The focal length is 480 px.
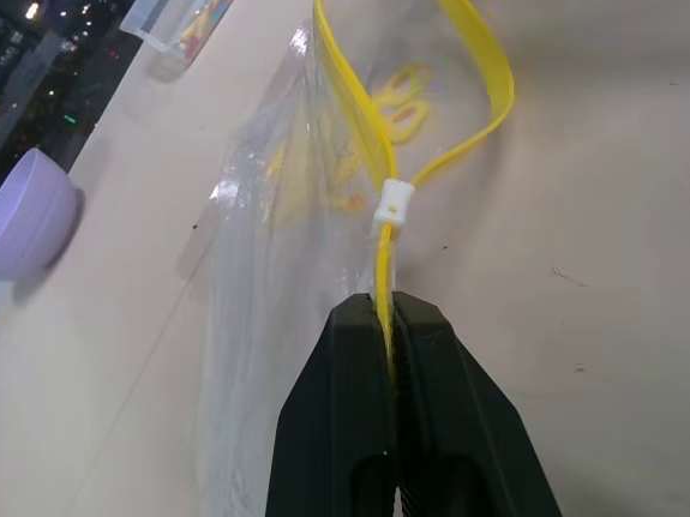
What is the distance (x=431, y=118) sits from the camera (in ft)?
0.576

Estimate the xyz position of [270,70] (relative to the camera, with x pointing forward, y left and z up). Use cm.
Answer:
(28.3, 4.5, 11.3)

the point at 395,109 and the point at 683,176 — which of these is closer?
the point at 683,176

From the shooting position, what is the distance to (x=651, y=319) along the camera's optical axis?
0.106 metres

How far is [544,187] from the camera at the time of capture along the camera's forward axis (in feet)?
0.445

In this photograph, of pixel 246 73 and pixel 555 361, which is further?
pixel 246 73

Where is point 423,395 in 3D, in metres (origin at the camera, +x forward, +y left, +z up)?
(0.065, -0.011, -0.019)

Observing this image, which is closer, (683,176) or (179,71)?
(683,176)

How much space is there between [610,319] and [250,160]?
181 millimetres

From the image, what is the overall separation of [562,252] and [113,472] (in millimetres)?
218

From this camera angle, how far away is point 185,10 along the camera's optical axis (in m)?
0.432

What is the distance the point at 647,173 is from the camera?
12.0 centimetres

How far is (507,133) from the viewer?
0.152 metres

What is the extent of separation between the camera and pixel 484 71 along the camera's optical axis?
166mm

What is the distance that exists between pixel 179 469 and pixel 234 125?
0.632 ft

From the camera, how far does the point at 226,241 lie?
0.223m

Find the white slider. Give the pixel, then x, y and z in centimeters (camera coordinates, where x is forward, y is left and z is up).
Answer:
(393,203), at (11.4, -1.1, 1.3)

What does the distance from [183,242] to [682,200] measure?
0.231 m
